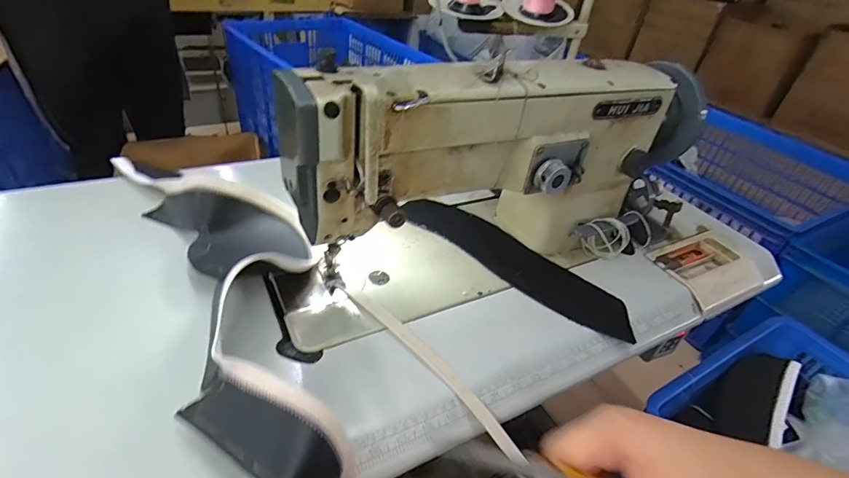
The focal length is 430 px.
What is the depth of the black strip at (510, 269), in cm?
56.1
